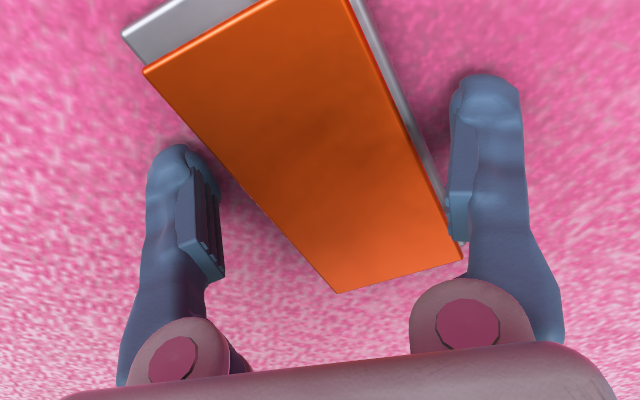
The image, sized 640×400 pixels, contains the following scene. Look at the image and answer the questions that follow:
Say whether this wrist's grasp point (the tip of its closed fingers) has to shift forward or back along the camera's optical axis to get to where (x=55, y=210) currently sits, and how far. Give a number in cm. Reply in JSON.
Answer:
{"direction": "forward", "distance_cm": 2.3}

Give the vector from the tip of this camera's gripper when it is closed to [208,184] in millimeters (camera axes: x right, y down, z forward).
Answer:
(-34, 13, 0)

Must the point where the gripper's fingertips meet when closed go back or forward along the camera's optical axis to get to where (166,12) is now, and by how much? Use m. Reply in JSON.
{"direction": "back", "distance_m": 0.029}

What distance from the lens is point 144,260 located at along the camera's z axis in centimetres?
9.6

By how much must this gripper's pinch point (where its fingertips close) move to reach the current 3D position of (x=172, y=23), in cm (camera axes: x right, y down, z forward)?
(-3.5, -2.3, -2.7)

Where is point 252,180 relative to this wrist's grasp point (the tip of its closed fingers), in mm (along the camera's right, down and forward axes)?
(-21, 11, -3)

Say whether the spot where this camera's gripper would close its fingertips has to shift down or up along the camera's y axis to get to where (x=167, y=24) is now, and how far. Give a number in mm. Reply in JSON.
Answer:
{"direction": "up", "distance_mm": 23}

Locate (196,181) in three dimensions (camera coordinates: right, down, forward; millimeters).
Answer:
(-34, -5, 113)

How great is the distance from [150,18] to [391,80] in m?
0.06

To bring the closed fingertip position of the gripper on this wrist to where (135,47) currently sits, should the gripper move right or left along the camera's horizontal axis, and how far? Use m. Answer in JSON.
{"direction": "left", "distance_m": 0.045}

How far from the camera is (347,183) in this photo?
0.12m

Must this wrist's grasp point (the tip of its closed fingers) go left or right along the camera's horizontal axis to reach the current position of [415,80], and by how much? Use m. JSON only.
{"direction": "right", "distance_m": 0.024}

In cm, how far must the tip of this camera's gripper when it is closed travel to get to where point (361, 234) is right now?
3.4

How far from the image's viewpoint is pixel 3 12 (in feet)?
0.32

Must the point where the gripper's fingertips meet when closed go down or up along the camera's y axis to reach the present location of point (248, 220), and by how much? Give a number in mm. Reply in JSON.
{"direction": "down", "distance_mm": 24}

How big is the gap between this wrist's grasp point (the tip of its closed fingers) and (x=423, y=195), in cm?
3.3

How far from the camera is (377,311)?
0.19 meters

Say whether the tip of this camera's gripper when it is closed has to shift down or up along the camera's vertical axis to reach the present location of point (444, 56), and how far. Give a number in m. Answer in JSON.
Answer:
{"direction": "up", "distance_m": 0.019}
